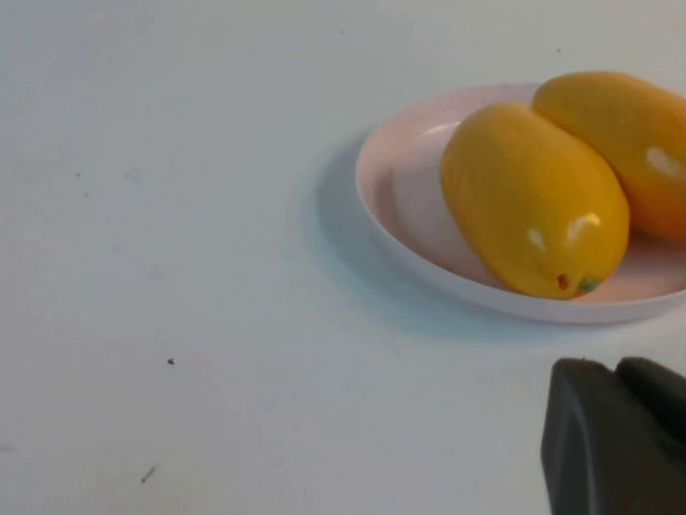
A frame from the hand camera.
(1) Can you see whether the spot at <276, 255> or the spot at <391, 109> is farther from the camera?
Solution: The spot at <391, 109>
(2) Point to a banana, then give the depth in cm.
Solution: Not in view
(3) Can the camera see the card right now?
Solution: No
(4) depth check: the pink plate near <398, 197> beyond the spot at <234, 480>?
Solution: Yes
